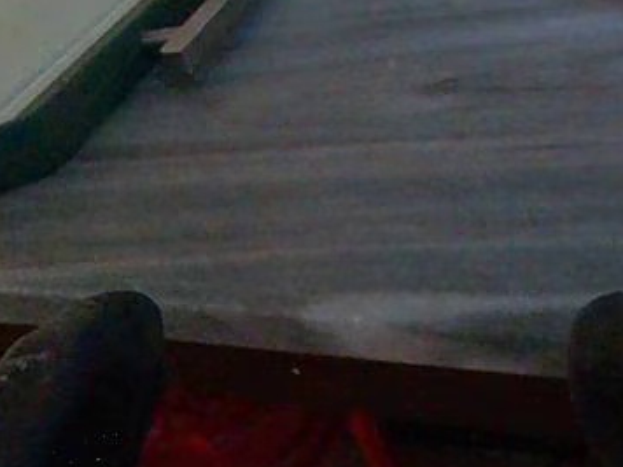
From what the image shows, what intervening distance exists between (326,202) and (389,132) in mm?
37

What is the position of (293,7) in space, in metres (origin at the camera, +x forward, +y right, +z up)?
(0.315, -0.008, 0.097)

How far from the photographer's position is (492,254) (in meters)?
0.174

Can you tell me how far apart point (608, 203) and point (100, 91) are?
183 mm

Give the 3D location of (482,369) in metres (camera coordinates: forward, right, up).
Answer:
(0.153, 0.037, -0.030)

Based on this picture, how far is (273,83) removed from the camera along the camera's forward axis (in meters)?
0.265

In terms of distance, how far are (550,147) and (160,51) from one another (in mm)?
156

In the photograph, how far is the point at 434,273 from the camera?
0.173 metres

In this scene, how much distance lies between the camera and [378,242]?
185 mm

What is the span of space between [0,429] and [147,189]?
16.5cm

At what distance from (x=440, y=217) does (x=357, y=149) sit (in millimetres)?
43

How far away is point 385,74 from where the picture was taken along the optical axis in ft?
0.831

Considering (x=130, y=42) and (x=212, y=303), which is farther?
(x=130, y=42)

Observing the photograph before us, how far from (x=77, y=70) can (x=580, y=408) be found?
0.221m

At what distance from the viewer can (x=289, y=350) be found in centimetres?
17.2

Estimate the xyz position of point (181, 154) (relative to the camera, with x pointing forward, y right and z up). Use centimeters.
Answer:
(23.8, -4.3, 2.6)

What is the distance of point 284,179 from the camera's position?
21.6 centimetres

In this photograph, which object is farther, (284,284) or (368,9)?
(368,9)

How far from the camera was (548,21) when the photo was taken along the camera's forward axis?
0.856 feet

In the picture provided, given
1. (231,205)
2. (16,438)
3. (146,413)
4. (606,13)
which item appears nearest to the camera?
(16,438)

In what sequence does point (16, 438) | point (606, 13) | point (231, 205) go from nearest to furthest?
point (16, 438), point (231, 205), point (606, 13)

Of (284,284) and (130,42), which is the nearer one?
(284,284)

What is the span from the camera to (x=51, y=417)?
6.6 centimetres
